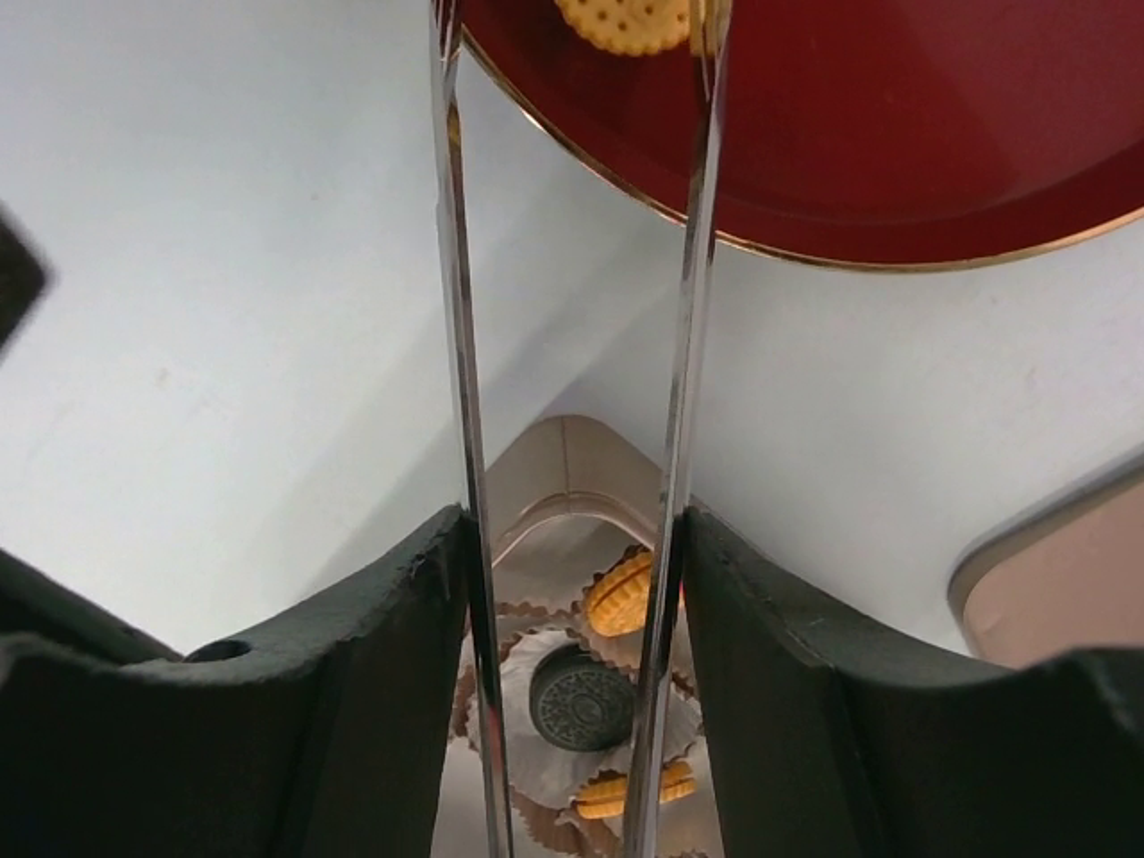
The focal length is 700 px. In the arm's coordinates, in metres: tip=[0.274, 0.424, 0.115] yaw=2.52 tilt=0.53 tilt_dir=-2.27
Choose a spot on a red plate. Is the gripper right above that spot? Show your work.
Red plate: pixel (907, 133)
Spot straight below the gripper: (566, 392)
Gap right in the image ≈ 0.099 m
Gap up in the image ≈ 0.078 m
Image right, in the arm's axes = (cos(yaw), sin(yaw)) = (cos(2.52), sin(2.52)) = (-0.813, 0.582)
Image up, in the arm's axes = (-sin(yaw), cos(yaw)) = (-0.582, -0.813)
Move = gap right * image right + gap up * image up = 0.099 * (-0.813, 0.582) + 0.078 * (-0.582, -0.813) = (-0.126, -0.006) m
New position = tip + move = (0.274, 0.424) + (-0.126, -0.006) = (0.148, 0.418) m
Length of the move = sqrt((-0.126)^2 + (-0.006)^2) = 0.126 m
Lined up (within 0.02 m)? 0.126 >= 0.02, so no
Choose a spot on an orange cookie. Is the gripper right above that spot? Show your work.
Orange cookie: pixel (630, 27)
Spot straight below the gripper: (566, 392)
Gap right in the image ≈ 0.017 m
Gap up in the image ≈ 0.103 m
Image right, in the arm's axes = (cos(yaw), sin(yaw)) = (cos(2.52), sin(2.52)) = (-0.813, 0.582)
Image up, in the arm's axes = (-sin(yaw), cos(yaw)) = (-0.582, -0.813)
Move = gap right * image right + gap up * image up = 0.017 * (-0.813, 0.582) + 0.103 * (-0.582, -0.813) = (-0.074, -0.074) m
New position = tip + move = (0.274, 0.424) + (-0.074, -0.074) = (0.200, 0.350) m
Length of the move = sqrt((-0.074)^2 + (-0.074)^2) = 0.105 m
Lined up (within 0.02 m)? 0.105 >= 0.02, so no
